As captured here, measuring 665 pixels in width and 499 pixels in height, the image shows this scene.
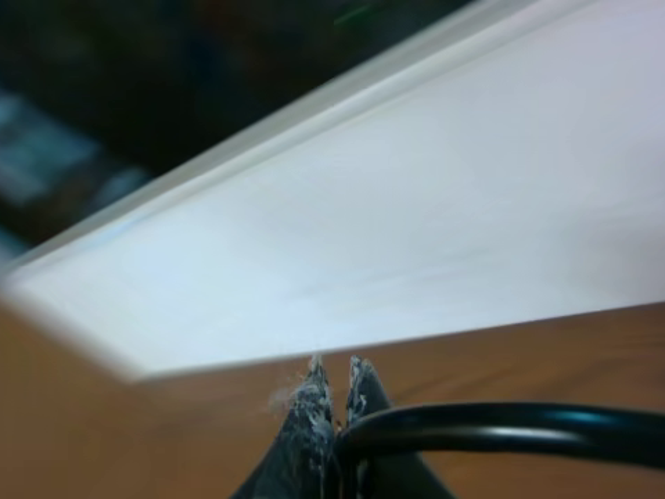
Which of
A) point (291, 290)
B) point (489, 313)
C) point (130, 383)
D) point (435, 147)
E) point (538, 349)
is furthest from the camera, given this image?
point (130, 383)

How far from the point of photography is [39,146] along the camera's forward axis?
843 millimetres

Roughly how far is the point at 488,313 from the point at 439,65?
332 millimetres

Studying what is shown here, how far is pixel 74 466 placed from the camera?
2.979 ft

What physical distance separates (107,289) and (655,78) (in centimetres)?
83.6

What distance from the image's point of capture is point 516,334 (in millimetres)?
587

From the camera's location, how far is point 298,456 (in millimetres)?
61

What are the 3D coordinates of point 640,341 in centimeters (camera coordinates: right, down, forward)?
(34.0, 10.2, 49.4)

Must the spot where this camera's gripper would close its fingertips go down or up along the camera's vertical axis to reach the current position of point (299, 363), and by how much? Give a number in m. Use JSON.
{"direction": "down", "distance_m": 0.165}

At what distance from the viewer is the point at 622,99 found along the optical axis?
0.372 m

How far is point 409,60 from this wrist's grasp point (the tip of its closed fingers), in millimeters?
388

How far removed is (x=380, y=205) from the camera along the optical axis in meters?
0.517

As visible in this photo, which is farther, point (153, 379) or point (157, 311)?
point (153, 379)

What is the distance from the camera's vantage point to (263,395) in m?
0.782

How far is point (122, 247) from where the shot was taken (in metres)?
0.710

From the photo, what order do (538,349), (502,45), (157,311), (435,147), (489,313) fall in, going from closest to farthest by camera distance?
(502,45), (435,147), (538,349), (489,313), (157,311)

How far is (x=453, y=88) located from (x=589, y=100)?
0.372ft

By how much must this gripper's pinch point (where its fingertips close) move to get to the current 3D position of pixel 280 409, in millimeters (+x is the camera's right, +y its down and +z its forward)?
(-85, 228, 644)

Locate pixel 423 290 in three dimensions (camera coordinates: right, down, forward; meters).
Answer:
(0.119, 0.054, 0.594)

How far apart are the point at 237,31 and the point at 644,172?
77.2cm

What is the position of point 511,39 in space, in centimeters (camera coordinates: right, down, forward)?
(14.9, -17.4, 37.1)

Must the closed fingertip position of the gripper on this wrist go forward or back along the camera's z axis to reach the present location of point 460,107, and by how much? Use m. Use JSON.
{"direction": "forward", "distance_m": 0.320}

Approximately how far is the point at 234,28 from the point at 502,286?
71.8cm

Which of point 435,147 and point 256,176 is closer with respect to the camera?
point 435,147

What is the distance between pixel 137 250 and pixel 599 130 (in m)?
0.633

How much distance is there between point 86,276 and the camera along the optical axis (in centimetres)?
80.4

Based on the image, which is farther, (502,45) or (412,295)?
(412,295)
